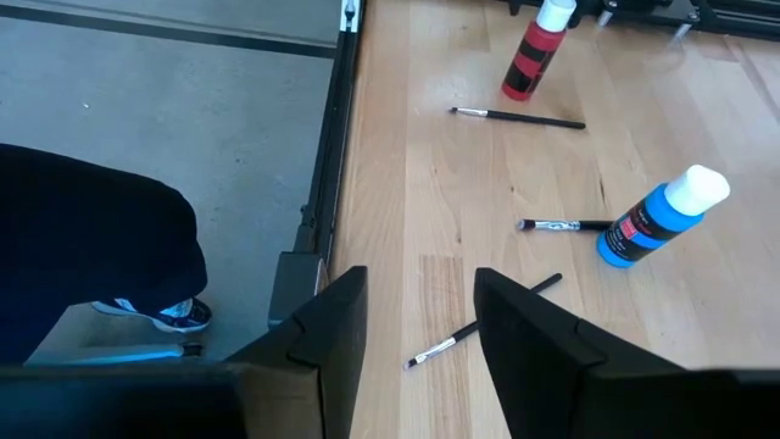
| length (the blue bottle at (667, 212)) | 4.0 inches. |
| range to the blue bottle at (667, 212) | 10.4 inches. |
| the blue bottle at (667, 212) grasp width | 1.3 inches. |
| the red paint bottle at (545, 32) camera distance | 13.6 inches. |
